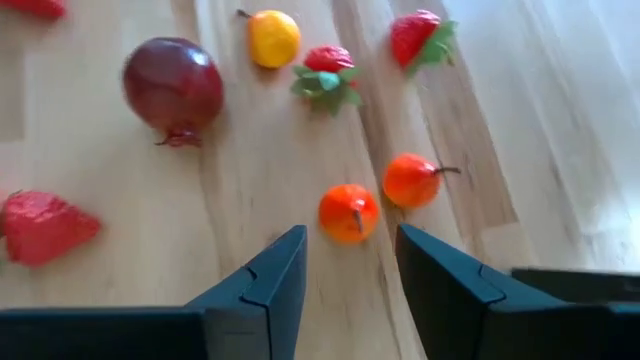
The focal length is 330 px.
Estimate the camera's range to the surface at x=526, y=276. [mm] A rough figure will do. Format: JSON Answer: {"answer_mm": 191}
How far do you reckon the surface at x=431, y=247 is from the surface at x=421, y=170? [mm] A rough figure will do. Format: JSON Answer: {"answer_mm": 96}
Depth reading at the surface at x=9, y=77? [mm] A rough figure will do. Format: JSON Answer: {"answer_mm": 174}
